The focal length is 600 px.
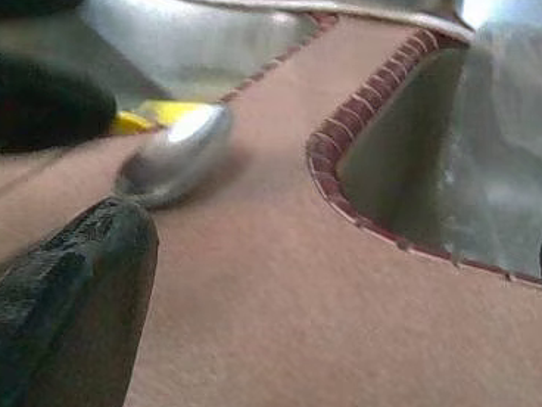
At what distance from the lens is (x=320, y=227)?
0.802 feet

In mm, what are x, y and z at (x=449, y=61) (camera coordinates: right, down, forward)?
(146, -116, 473)

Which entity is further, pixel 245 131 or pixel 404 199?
pixel 404 199

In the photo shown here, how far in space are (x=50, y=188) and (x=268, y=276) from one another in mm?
116

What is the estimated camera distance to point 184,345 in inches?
7.49

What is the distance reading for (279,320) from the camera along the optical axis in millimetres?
199

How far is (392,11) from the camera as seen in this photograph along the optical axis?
487mm

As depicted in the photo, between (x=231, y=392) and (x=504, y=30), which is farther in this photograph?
(x=504, y=30)

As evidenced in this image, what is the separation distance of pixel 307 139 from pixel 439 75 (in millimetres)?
207

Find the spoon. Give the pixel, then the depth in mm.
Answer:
(176, 154), 259 mm

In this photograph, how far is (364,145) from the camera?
0.346 meters

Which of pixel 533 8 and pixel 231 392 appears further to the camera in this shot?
pixel 533 8

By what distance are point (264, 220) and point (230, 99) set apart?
134 millimetres

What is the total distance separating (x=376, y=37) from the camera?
464 millimetres

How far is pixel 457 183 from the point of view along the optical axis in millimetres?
466

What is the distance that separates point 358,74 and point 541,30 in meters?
0.176

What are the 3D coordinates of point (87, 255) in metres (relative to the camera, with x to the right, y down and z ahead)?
(-0.023, 0.007, 0.078)

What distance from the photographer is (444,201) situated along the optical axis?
18.12 inches
